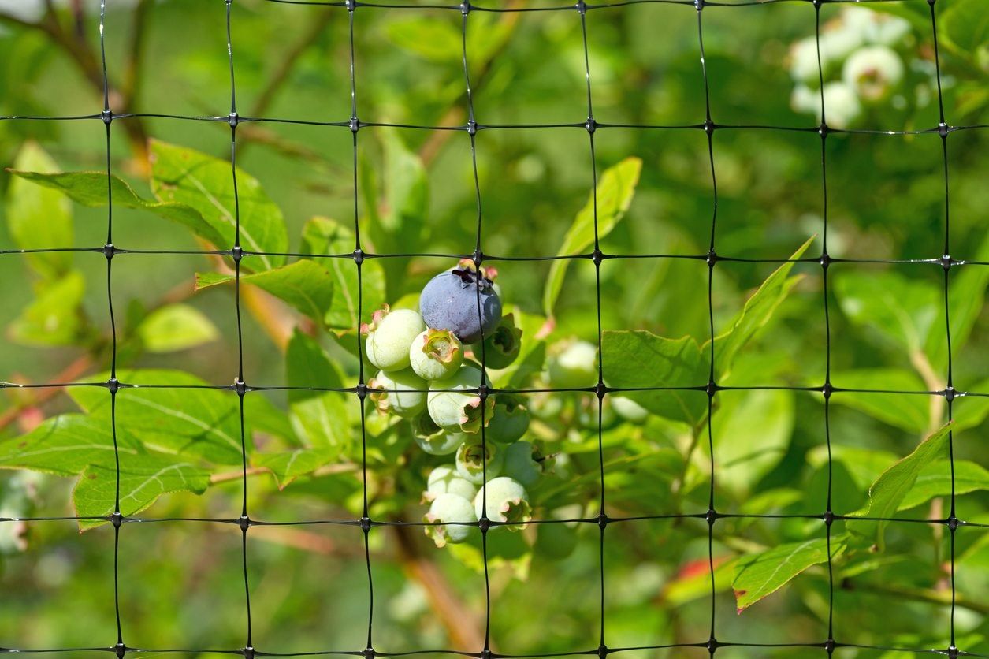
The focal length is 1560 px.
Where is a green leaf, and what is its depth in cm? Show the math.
Location: (120, 198)
Opposite edges: (10, 170), (221, 236)
Size in the image = √((221 − 10)² + (236 − 170)²) = 221 px
Real size ≈ 3.7 cm
Depth = focal length × real size / size in the image = 1560 × 3.7 / 221 = 26.1 cm
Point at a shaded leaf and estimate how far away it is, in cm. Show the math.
Location: (171, 413)
Opposite edges: (72, 387), (248, 442)
Size in the image = √((248 − 72)² + (442 − 387)²) = 184 px
Real size ≈ 3.4 cm
Depth = focal length × real size / size in the image = 1560 × 3.4 / 184 = 28.8 cm
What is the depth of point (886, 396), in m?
0.33
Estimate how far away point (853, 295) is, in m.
0.36
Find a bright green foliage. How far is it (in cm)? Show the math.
Location: (593, 221)
Opposite edges: (543, 310), (636, 159)
Size in the image = √((636 − 543)² + (310 − 159)²) = 177 px
Real size ≈ 3.3 cm
Depth = focal length × real size / size in the image = 1560 × 3.3 / 177 = 29.1 cm
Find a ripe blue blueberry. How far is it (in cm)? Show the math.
Location: (462, 302)
Opposite edges: (419, 295), (500, 309)
Size in the image = √((500 − 419)² + (309 − 295)²) = 82 px
Real size ≈ 1.4 cm
Depth = focal length × real size / size in the image = 1560 × 1.4 / 82 = 26.6 cm
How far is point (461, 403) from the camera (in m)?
0.26
